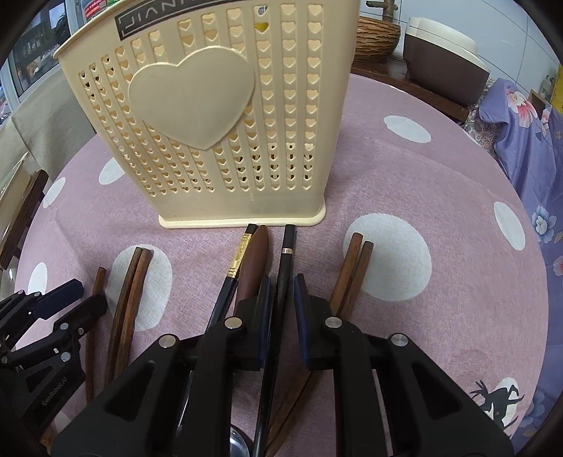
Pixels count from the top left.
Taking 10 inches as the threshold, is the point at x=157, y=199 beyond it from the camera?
No.

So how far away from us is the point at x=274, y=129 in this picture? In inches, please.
About 3.5 inches.

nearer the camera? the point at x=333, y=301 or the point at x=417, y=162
The point at x=333, y=301.

